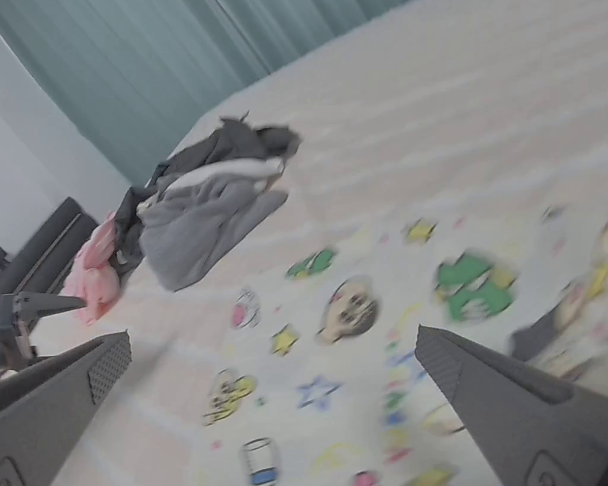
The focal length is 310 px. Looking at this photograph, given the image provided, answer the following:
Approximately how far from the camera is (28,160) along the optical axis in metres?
1.655

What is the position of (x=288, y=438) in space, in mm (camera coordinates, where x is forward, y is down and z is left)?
(172, 117, 7)

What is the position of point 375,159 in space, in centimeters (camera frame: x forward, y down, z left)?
(37.3, -10.2, -9.1)

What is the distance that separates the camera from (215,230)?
413mm

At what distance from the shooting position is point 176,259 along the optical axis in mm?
397

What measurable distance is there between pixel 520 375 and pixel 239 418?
18.4 centimetres

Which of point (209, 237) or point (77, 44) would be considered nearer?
point (209, 237)

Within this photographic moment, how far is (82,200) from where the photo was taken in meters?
2.001

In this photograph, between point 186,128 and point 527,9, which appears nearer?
point 527,9

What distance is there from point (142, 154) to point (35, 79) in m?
1.137

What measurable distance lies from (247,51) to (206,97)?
0.390 meters

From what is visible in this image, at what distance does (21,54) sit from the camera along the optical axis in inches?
57.40

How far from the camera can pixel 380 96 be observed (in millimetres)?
484

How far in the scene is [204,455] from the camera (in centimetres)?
18.6

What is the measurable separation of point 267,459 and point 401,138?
0.360 metres

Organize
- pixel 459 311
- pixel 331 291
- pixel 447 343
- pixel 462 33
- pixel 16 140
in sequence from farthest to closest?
pixel 16 140
pixel 462 33
pixel 331 291
pixel 459 311
pixel 447 343

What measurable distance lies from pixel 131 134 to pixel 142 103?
1.045ft

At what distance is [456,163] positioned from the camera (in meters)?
0.290

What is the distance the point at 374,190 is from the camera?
33.5cm

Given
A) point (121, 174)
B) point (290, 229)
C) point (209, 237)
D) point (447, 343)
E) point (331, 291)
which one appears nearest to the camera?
point (447, 343)

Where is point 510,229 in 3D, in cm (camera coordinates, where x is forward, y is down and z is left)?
(17.7, -0.4, -13.0)

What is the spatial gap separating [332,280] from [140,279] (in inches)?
16.89

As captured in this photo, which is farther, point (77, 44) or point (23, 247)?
point (23, 247)
